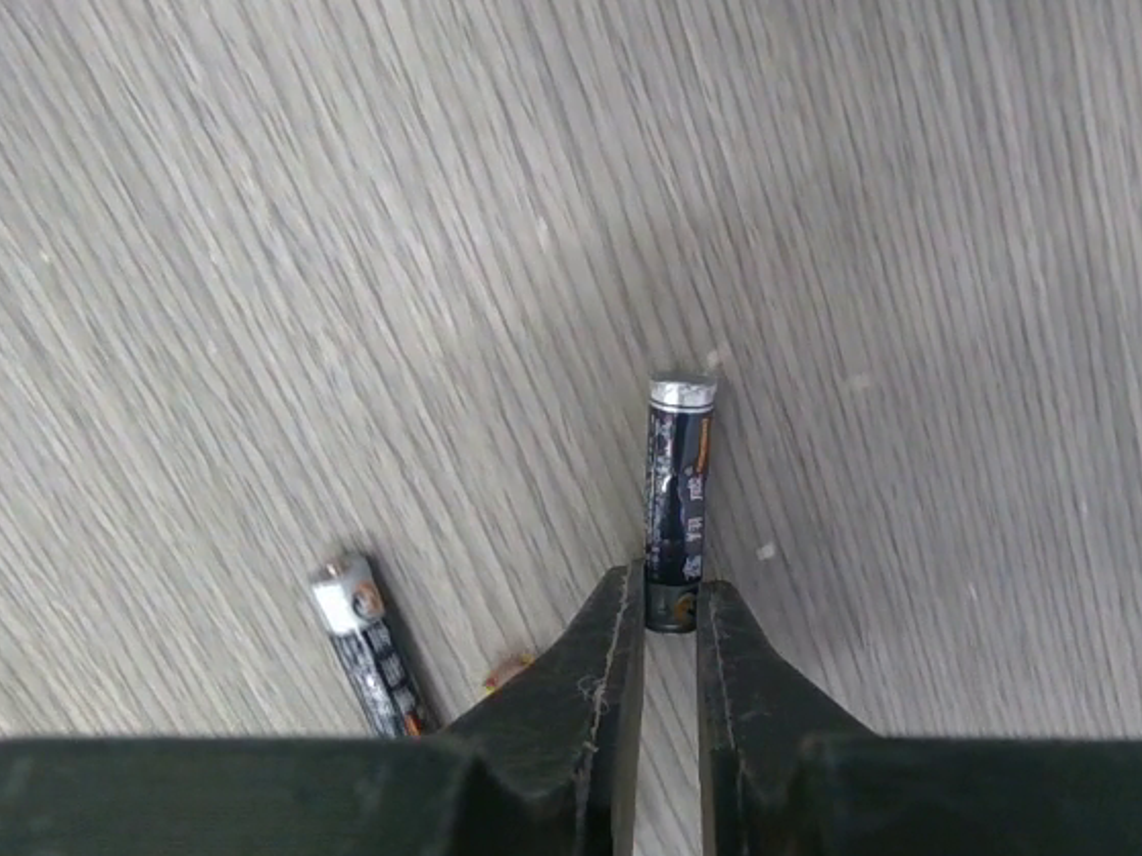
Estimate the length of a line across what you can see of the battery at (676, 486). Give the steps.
True size ≈ 4.4 cm
Endpoints: (669, 632), (683, 373)
Apparent size = sqrt((683 - 669)^2 + (632 - 373)^2) = 259 px
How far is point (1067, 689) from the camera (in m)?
0.161
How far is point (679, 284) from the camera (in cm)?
13.5
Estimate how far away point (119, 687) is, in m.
0.158
